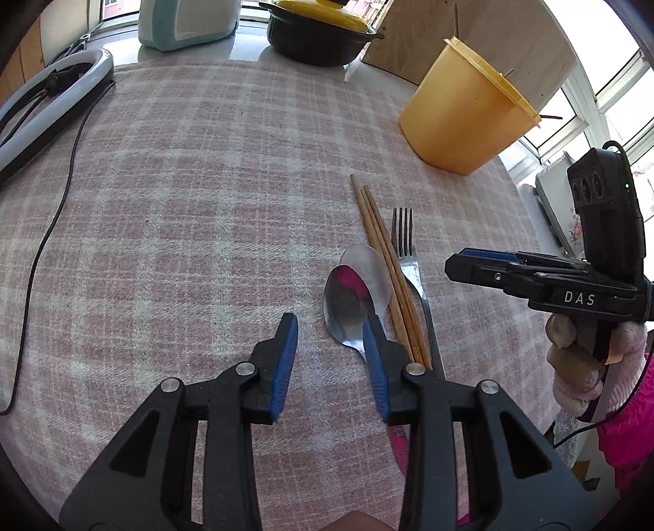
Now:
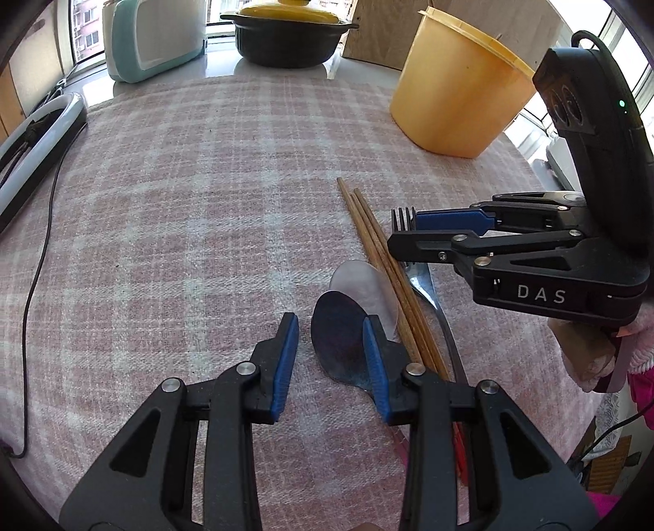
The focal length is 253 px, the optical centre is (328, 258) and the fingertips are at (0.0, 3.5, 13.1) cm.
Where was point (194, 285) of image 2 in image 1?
[223, 246]
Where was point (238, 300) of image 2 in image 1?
[261, 264]
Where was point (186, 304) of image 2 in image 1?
[214, 262]
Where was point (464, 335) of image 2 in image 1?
[441, 321]
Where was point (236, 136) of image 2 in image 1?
[265, 121]
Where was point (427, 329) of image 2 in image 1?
[413, 310]
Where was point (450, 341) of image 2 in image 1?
[430, 324]
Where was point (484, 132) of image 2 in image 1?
[481, 155]
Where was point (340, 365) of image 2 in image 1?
[342, 330]
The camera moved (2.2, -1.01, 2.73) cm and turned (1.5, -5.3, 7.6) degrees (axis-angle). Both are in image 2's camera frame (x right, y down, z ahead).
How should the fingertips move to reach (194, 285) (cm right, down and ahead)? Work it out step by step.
Match in image 1: (223, 246)
Lens distortion: too large to triangulate
Depth by eye ≈ 12.3 cm
Right of the camera ≈ -7.3 cm
Down from the camera ≈ 1.5 cm
Offset = (right, down, depth) - fingertips = (-7.3, 1.5, 12.3) - (0.0, 3.5, 13.1) = (-7.3, -2.0, -0.8) cm
Is that point where the fingertips would close? no
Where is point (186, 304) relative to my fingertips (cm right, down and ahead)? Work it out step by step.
Match in image 1: (214, 262)
Lens distortion: too large to triangulate
Depth by eye ≈ 11.7 cm
Right of the camera ≈ -7.5 cm
Down from the camera ≈ 2.5 cm
Offset = (right, down, depth) - fingertips = (-7.5, 2.5, 11.7) - (0.0, 3.5, 13.1) = (-7.5, -1.0, -1.4) cm
Is that point where the fingertips would close? no
